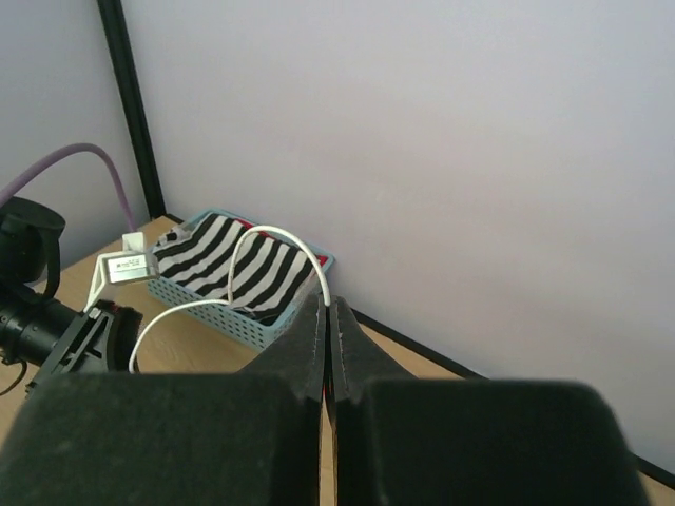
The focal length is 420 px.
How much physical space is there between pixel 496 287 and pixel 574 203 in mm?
168

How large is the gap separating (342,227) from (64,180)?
21.61 inches

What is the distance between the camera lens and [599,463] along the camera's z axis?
0.099 feet

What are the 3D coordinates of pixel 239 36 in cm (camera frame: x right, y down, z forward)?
(-15.0, -33.0, 62.0)

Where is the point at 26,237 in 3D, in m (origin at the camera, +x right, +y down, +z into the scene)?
(-0.268, -0.015, 0.351)

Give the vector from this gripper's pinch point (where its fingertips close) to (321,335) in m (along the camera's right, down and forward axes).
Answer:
(0.001, 0.002, -0.047)

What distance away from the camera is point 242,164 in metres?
0.766

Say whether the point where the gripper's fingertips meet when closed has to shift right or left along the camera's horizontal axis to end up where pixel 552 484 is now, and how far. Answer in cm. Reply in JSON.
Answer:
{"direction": "right", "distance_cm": 2.1}

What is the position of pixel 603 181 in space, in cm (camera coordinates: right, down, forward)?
(29.3, -8.2, 45.5)

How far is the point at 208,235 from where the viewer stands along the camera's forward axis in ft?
2.619

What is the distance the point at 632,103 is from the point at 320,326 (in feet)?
1.483

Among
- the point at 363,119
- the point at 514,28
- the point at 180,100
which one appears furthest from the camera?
the point at 180,100

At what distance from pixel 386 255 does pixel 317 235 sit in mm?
138

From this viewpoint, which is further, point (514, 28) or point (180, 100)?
point (180, 100)

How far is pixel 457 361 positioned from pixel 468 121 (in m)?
0.417

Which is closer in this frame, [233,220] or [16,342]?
[16,342]

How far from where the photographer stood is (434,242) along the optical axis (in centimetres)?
62.4

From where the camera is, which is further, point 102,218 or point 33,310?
point 102,218

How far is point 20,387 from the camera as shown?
23.74 inches

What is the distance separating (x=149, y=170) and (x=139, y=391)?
3.261ft

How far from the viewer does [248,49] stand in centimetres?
62.3

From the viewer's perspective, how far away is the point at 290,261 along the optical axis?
0.743 m

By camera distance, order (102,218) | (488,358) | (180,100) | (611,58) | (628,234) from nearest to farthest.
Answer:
(611,58) → (628,234) → (488,358) → (180,100) → (102,218)

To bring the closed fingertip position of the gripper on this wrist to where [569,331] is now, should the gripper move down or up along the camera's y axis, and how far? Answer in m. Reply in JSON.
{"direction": "down", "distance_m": 0.089}

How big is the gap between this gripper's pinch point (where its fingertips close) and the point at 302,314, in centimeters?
3.1

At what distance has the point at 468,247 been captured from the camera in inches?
23.42

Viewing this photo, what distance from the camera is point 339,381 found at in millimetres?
76
